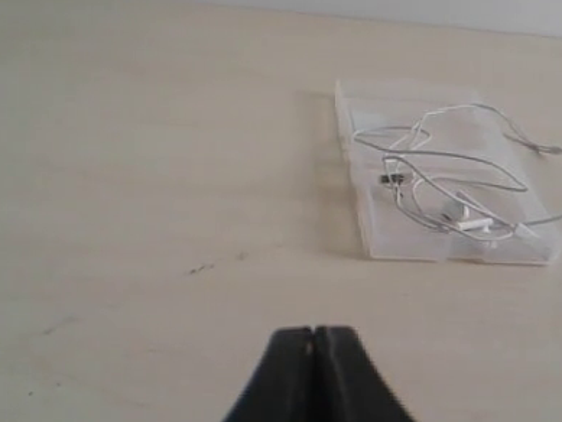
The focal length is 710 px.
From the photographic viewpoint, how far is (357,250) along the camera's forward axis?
40.2 centimetres

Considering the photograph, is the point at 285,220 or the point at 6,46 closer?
the point at 285,220

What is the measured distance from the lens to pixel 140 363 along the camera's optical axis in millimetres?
328

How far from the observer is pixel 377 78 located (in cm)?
57.2

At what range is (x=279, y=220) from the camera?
16.41 inches

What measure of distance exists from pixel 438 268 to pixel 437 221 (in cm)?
3.9

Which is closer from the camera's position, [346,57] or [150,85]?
[150,85]

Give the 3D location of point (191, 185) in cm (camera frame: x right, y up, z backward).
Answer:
(-5.5, 1.6, -43.5)

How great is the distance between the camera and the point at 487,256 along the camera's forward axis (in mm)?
406

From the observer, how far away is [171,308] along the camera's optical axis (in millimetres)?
356

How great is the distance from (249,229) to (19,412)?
156 mm

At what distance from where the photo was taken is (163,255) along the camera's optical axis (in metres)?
0.385

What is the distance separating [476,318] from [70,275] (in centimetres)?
21.0

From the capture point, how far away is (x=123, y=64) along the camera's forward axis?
21.60 inches

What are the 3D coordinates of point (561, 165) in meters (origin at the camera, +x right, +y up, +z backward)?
(0.197, 0.032, -0.493)

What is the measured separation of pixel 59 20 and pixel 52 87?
11.3 centimetres

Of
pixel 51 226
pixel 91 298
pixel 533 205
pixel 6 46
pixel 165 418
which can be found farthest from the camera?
pixel 6 46

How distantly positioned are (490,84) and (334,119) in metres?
0.155

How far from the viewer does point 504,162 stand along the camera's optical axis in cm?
48.7

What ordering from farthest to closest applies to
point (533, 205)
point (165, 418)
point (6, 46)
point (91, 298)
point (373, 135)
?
point (6, 46)
point (373, 135)
point (533, 205)
point (91, 298)
point (165, 418)

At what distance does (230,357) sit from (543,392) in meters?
0.148

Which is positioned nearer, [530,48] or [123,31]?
[123,31]

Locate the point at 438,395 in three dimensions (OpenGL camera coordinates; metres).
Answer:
(0.072, -0.084, -0.328)
